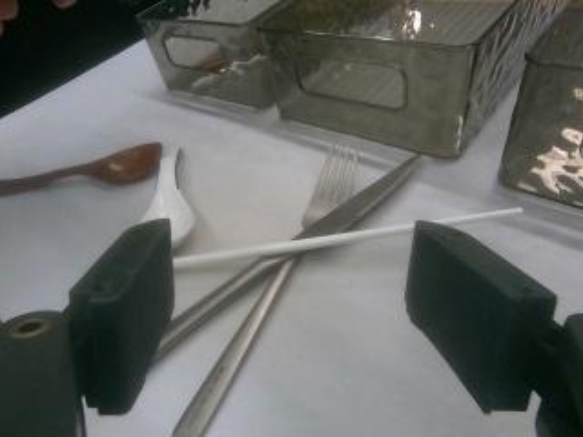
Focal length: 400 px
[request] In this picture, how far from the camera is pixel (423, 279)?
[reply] 0.093m
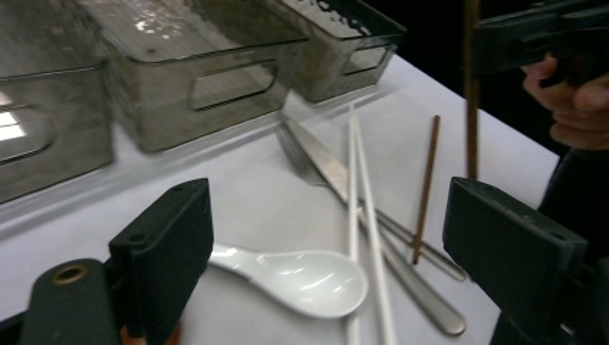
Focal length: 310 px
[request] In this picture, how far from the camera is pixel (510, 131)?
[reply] 0.462m
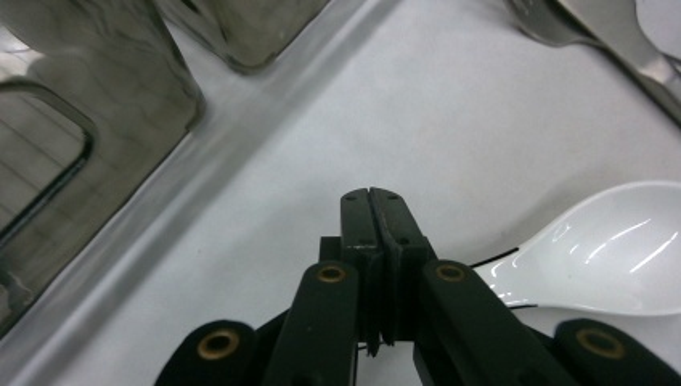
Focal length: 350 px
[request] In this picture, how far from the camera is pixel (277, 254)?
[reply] 0.118m
